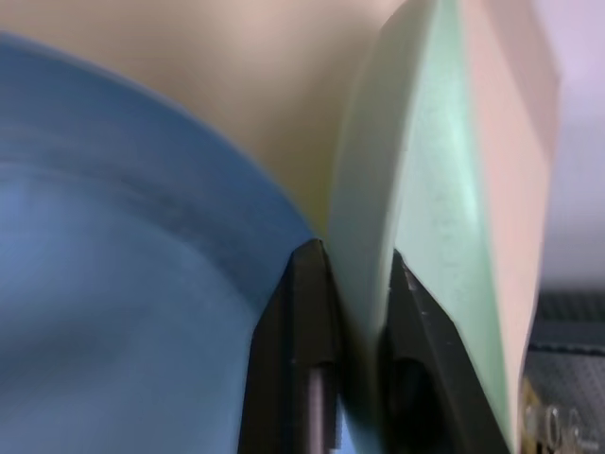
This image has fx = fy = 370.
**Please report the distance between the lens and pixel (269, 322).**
0.064 metres.

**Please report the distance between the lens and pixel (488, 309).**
0.245 metres.

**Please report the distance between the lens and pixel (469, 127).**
0.226 metres.

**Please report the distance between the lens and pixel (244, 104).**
0.140 metres.

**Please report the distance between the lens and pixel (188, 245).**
0.116 metres.

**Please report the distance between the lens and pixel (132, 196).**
0.106 metres.

